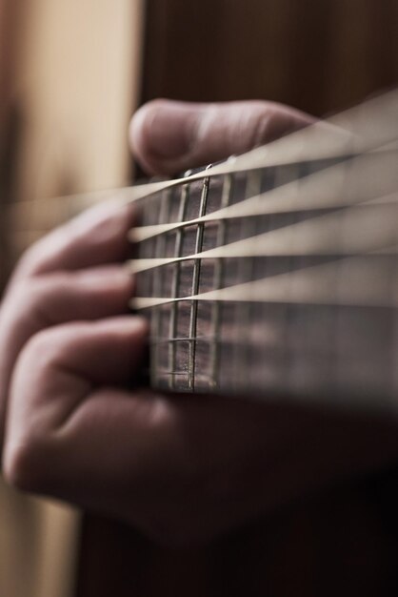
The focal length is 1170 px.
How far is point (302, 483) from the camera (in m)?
0.34
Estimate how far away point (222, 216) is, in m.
0.26
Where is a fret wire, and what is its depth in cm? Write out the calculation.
Position in the image: (196, 283)
Opposite edges: (190, 388), (209, 165)
Span in the image = √((209 − 190)² + (388 − 165)²) = 224 px
Real span ≈ 5.0 cm
Depth = focal length × real span / span in the image = 1170 × 5.0 / 224 = 26.1 cm
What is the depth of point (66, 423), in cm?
32.1
